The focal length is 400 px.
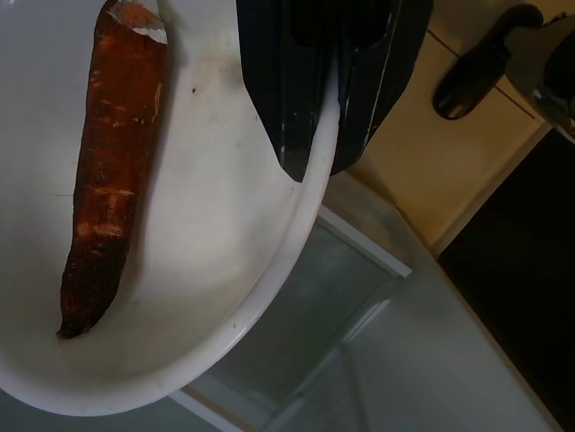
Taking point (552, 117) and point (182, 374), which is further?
point (552, 117)

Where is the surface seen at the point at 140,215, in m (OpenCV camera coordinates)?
(-0.055, 0.000, 0.146)

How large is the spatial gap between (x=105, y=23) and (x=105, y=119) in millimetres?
33

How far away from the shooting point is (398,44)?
0.219 feet

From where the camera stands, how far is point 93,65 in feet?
0.436

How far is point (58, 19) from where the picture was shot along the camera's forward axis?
15.1 cm

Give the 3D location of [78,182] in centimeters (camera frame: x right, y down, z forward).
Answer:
(-7.1, -1.1, 13.2)

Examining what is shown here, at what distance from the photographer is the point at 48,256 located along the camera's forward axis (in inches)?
5.90

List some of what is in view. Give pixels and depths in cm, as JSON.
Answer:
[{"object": "white bowl", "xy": [190, 303], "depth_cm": 12.3}]

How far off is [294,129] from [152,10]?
0.093 m

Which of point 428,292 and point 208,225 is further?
point 428,292

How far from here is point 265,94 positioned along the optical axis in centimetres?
7.3

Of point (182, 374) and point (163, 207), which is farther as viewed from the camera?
point (163, 207)

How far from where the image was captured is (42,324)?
0.429 feet

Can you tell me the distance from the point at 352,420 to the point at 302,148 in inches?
14.01

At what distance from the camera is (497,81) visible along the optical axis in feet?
2.114

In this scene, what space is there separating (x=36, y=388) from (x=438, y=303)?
0.340m

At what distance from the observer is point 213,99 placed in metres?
0.138
